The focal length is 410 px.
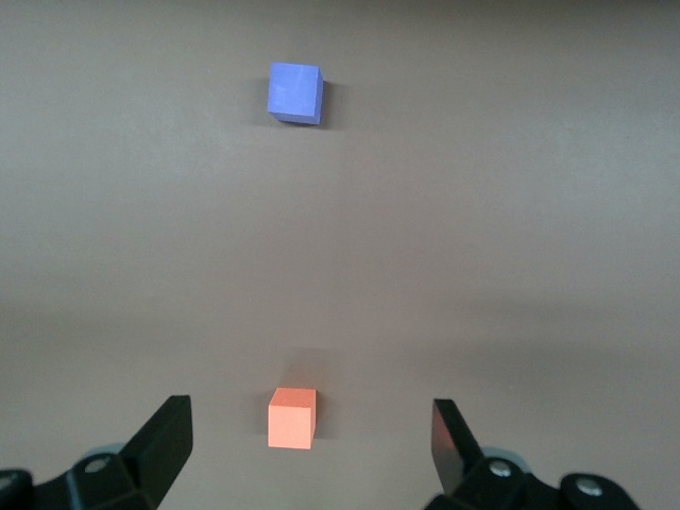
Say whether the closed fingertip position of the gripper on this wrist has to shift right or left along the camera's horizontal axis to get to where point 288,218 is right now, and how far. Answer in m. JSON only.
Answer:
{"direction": "left", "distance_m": 0.066}

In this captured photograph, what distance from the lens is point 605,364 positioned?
598 millimetres

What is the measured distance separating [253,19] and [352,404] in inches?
22.29

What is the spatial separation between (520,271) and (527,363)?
0.140 m

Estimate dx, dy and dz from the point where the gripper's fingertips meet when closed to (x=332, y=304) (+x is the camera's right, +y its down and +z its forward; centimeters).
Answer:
(-0.5, 1.0, 44.0)

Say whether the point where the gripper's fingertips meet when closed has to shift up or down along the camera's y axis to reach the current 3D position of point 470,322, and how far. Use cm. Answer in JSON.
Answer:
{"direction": "down", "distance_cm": 3.6}

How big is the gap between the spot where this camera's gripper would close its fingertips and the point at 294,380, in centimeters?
48.2

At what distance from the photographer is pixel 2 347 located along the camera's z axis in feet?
2.089

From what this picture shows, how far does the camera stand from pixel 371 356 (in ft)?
2.010

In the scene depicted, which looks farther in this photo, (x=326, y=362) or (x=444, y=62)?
(x=326, y=362)

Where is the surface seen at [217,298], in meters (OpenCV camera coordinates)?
(-0.186, 0.061, 0.610)

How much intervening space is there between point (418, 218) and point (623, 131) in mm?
298

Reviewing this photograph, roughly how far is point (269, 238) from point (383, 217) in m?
0.165

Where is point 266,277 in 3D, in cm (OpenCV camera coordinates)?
(-11.2, 3.1, 60.2)

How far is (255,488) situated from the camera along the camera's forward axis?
0.655 meters

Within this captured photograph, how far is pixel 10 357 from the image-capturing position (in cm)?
63.9

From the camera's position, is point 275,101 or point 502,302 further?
point 502,302

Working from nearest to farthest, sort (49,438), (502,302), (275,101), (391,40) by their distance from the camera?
(275,101) → (391,40) → (502,302) → (49,438)

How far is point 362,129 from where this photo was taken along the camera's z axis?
56.5 cm

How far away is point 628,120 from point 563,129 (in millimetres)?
86

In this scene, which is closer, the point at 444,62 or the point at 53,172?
the point at 444,62

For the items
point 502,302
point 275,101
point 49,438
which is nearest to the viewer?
point 275,101

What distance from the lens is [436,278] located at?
23.26 inches

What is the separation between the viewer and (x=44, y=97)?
1.894 ft

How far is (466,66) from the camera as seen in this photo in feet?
1.792

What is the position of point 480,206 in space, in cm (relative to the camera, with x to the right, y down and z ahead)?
(19.3, -7.0, 57.3)

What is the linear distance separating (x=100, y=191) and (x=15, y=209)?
135mm
